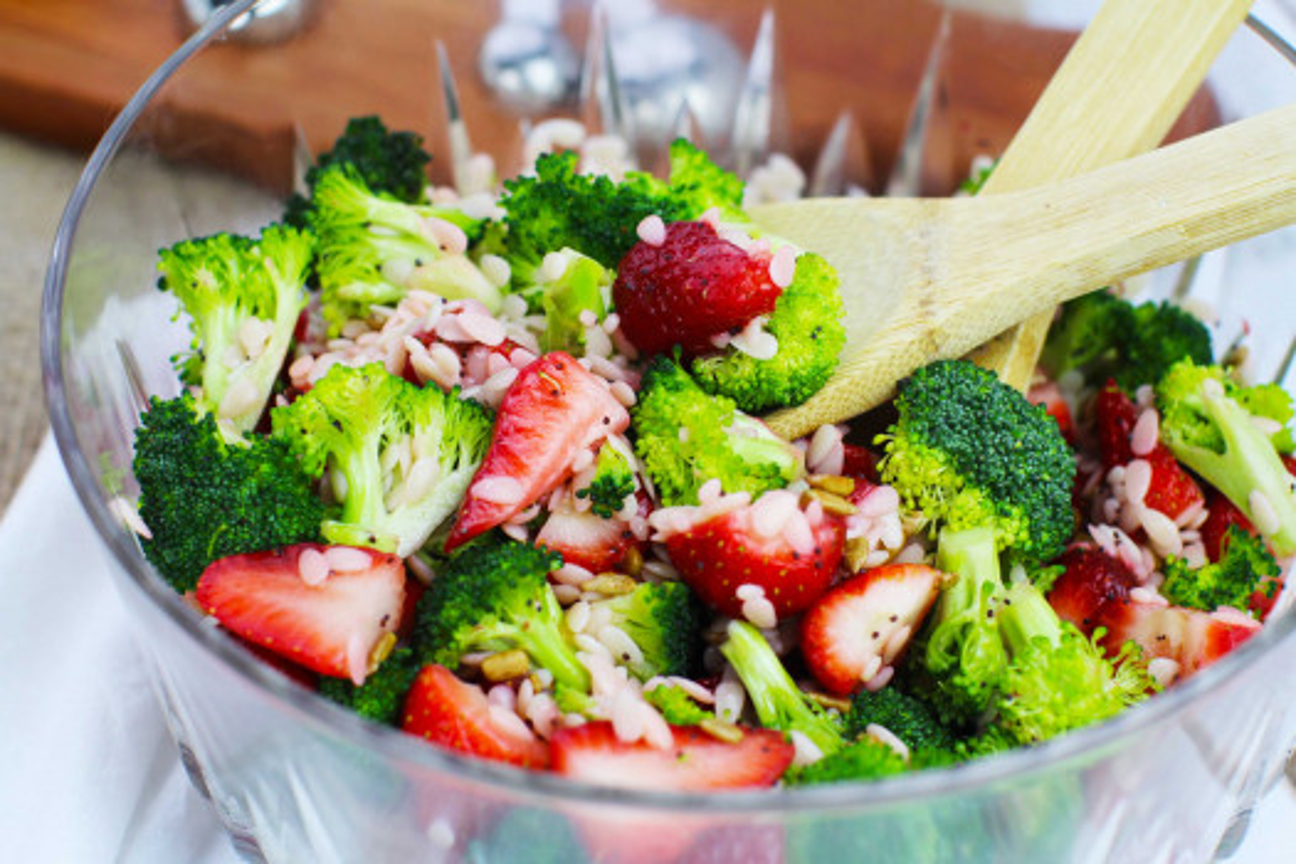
What's the as-the-crow-flies distance from the broccoli floret at (386,452) to the spot at (870,216), in inches?
4 inches
Distance from the strawberry slice at (672,764) to the spot at (435,512), in inches?
3 inches
depth from camera for the broccoli floret at (386,452)
(in inches)
13 inches
Estimate the camera's range to the spot at (870,216). (in inches)
15 inches
Pick the nearer of the spot at (573,680) and the spot at (983,243).
The spot at (573,680)
If I'm looking through this camera, how far away is the strawberry slice at (672,764), in inches?
11 inches
